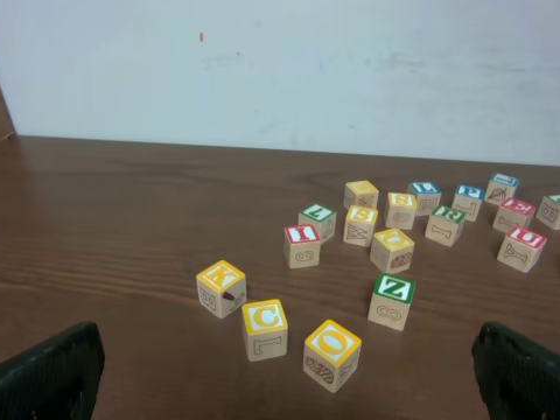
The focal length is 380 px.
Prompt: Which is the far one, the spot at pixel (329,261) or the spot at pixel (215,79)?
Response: the spot at pixel (215,79)

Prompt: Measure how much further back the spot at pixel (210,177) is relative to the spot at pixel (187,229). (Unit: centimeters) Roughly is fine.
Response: 11 cm

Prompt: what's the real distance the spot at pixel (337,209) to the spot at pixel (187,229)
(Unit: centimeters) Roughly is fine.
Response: 18 cm

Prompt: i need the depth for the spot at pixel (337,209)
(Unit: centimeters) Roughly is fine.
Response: 46 cm

